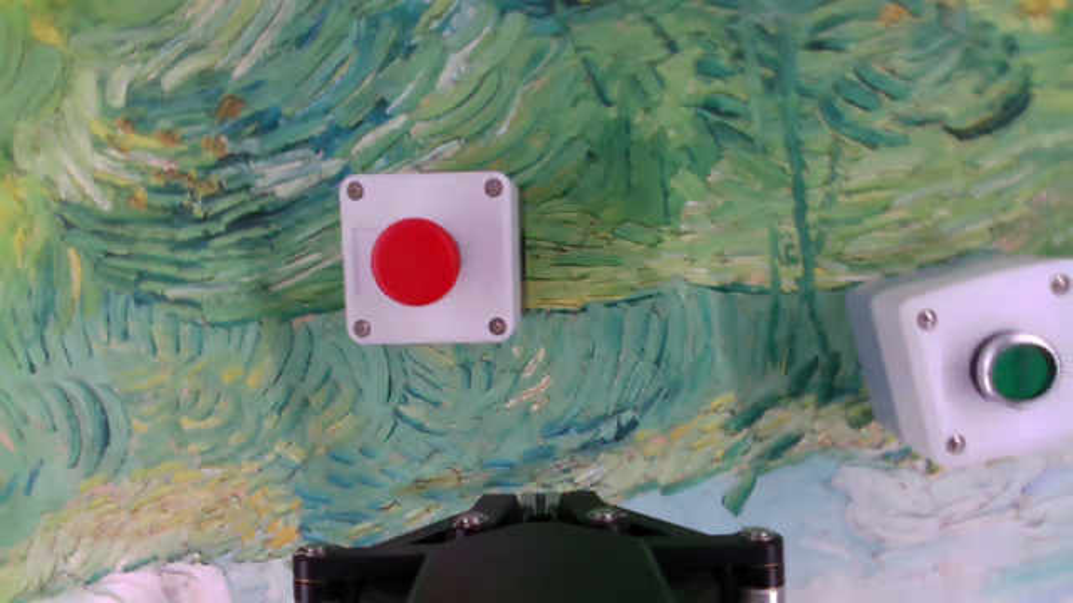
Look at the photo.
[INFO] the red button at (414, 248) measured width: 3 cm
